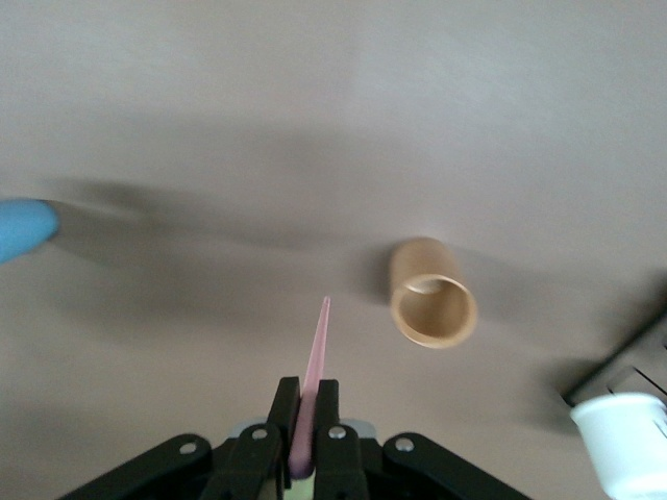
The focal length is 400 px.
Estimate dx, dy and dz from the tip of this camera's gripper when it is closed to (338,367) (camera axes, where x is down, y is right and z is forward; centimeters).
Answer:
(10.8, 1.4, 42.1)

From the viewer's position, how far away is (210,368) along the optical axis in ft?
2.01

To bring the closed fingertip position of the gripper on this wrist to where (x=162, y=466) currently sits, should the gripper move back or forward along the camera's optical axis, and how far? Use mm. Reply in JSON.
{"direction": "back", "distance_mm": 63}

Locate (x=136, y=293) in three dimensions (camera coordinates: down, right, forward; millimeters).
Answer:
(60, -289, 580)

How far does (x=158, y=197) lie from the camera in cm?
52.3

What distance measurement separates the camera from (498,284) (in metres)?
0.51

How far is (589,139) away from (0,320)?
858 mm

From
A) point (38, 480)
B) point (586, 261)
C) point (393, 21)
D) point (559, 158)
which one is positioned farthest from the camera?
point (38, 480)

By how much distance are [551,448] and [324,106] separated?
0.58 metres

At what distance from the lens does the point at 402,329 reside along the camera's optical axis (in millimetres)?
418

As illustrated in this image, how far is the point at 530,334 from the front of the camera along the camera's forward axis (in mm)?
533

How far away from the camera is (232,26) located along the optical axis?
443 millimetres

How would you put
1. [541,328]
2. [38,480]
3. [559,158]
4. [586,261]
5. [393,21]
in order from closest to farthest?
[393,21], [559,158], [586,261], [541,328], [38,480]

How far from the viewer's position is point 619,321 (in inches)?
20.15

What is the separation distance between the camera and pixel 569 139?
445 mm

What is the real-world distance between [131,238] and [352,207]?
306 millimetres

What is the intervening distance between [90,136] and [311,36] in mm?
305

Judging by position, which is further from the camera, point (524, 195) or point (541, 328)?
point (541, 328)

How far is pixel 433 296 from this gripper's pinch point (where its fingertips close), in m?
0.34

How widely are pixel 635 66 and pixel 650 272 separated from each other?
240 mm

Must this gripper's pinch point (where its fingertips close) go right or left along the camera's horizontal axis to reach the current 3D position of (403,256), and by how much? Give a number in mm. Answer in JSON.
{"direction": "right", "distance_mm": 89}

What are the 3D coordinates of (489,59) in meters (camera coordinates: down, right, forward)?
(-0.205, 0.163, 0.426)

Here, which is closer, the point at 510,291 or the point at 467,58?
the point at 467,58

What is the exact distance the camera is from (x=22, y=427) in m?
0.71

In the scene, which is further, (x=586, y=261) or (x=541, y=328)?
(x=541, y=328)

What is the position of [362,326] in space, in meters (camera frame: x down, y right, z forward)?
(0.103, 0.036, 0.556)

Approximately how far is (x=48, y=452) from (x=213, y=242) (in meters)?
0.55
